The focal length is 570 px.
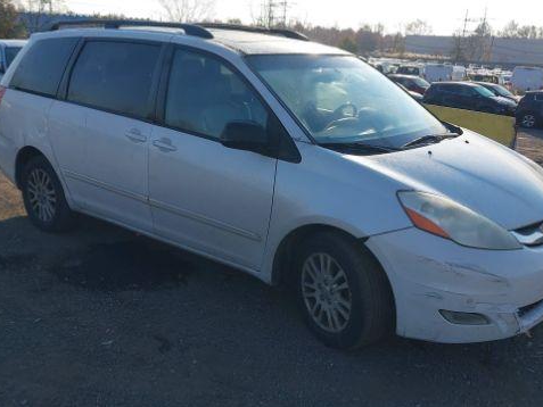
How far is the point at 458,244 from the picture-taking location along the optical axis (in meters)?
3.09

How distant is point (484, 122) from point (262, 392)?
9.83m

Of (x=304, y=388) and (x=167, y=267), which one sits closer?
(x=304, y=388)

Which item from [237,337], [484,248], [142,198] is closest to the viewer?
[484,248]

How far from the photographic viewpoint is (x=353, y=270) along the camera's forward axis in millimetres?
3325

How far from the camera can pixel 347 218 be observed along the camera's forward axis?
10.8 ft

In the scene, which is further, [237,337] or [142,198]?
[142,198]

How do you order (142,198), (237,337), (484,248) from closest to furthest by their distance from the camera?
(484,248)
(237,337)
(142,198)

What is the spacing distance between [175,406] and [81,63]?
3.23m

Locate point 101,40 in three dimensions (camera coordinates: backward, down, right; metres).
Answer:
(-4.92, -1.39, -1.44)

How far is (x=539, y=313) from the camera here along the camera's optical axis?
3.33 metres

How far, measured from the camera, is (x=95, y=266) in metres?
4.78

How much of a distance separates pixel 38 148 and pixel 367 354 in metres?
3.52

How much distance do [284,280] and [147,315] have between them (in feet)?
3.27

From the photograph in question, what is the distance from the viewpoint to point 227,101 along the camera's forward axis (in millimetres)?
4001

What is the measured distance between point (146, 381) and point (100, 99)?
2.48 metres

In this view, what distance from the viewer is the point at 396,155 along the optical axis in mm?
3653

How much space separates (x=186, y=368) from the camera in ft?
11.1

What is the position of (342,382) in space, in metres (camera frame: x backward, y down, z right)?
(-3.30, 1.04, 0.41)

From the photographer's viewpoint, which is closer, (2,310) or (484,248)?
(484,248)

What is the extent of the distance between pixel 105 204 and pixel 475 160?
295 centimetres

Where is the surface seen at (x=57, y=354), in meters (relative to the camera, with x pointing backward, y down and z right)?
(-3.51, 0.93, -1.31)

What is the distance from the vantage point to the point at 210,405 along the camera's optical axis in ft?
10.1
